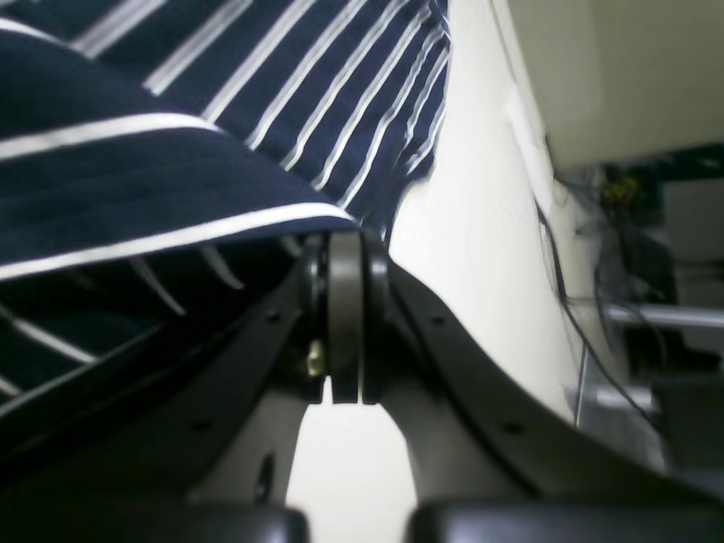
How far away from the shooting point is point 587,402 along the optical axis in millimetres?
920

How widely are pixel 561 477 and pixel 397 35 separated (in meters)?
0.39

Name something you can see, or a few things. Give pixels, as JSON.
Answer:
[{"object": "sleeve", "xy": [93, 188]}]

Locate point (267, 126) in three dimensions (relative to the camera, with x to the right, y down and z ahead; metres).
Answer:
(-0.059, -0.090, 0.255)

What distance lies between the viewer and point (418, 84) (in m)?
0.39

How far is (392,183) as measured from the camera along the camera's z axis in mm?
357

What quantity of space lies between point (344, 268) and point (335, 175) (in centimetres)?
22.4

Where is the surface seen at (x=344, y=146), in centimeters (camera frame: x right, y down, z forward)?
(-1.4, -9.4, 31.2)

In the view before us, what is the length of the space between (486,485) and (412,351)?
27 mm

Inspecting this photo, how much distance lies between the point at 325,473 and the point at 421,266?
199 millimetres

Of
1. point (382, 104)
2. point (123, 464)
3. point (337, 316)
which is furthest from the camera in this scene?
point (382, 104)

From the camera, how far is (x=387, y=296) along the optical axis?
9.4 centimetres

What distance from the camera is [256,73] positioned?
0.809 feet

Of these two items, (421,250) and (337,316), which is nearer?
(337,316)

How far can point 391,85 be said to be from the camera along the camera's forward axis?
1.165ft

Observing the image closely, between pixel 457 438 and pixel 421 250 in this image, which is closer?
pixel 457 438

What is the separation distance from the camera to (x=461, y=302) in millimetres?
464

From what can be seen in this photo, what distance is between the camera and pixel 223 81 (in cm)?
23.1
